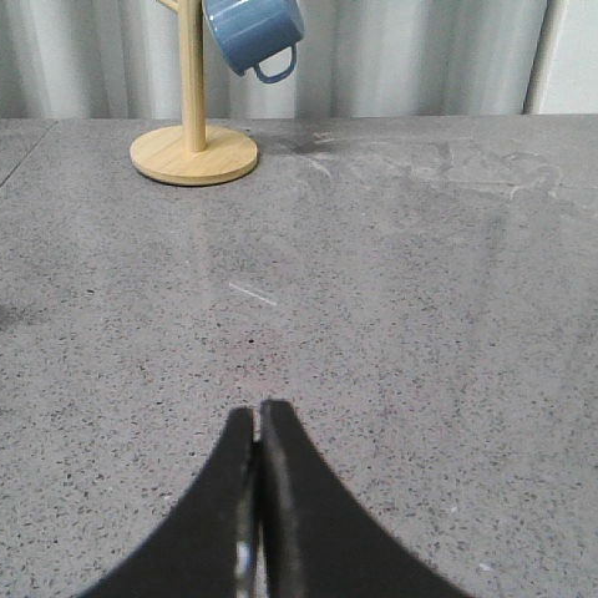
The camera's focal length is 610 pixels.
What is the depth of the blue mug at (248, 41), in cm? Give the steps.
Actual size ~ 7.1 cm
Opposite edges: (216, 41), (297, 41)
Apparent size = 297 - 216 = 81 px
Distance = focal length * actual size / apparent size = 610 * 7.1 / 81 = 53.5 cm
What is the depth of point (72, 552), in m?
0.262
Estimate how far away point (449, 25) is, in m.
0.718
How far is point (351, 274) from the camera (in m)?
0.443
